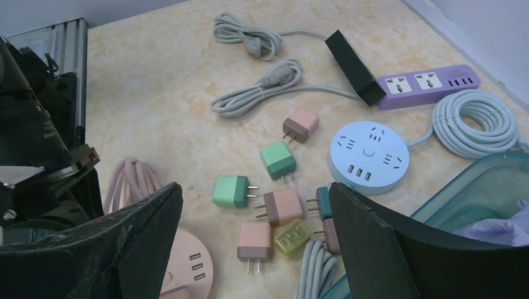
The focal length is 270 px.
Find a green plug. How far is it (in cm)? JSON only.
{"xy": [278, 159], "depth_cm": 38.8}
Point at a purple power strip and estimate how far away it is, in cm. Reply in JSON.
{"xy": [415, 88], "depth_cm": 42.7}
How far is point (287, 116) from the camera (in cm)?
45.9
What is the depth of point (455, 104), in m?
0.392
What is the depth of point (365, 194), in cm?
37.3
